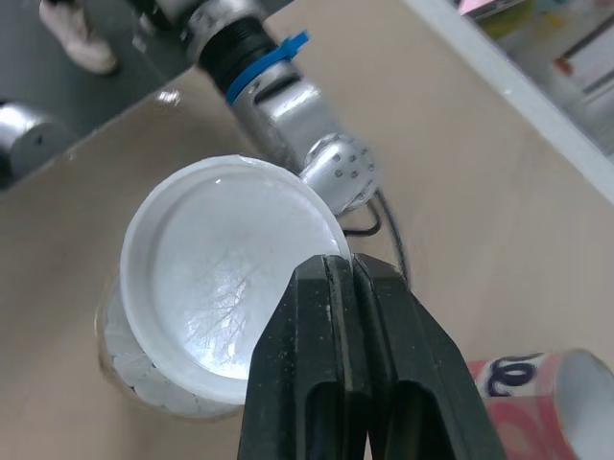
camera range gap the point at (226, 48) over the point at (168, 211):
13.8 centimeters
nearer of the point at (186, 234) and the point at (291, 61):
the point at (186, 234)
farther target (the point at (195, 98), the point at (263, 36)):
the point at (195, 98)
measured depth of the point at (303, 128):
25.1 centimeters
